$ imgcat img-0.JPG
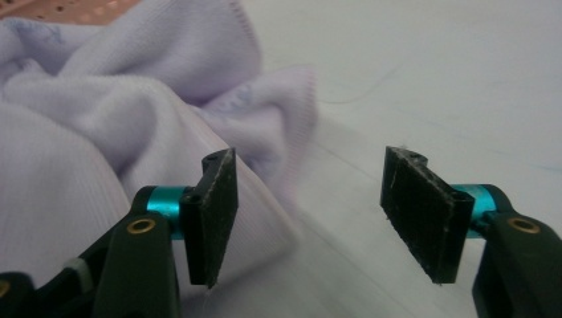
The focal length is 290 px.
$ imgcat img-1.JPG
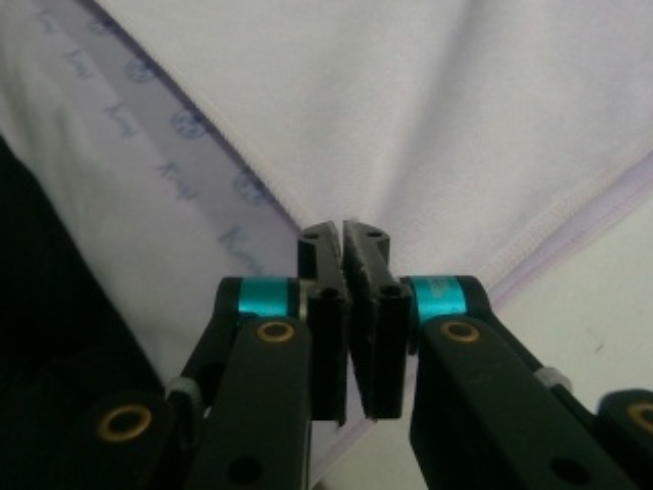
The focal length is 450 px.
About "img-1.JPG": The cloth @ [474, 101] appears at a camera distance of 0.203 meters.
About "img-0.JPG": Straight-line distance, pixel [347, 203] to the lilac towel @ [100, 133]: 0.127 meters.
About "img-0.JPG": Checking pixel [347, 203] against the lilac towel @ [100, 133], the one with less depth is the lilac towel @ [100, 133].
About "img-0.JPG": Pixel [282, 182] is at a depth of 0.170 meters.
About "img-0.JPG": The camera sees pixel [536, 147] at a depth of 0.162 meters.
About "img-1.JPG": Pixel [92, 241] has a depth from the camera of 0.191 meters.
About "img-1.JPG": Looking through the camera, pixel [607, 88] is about 0.217 meters away.
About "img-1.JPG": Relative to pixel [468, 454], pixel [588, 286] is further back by 0.112 meters.
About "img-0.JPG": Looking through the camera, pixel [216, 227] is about 0.080 meters away.
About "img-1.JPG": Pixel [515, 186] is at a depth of 0.182 meters.
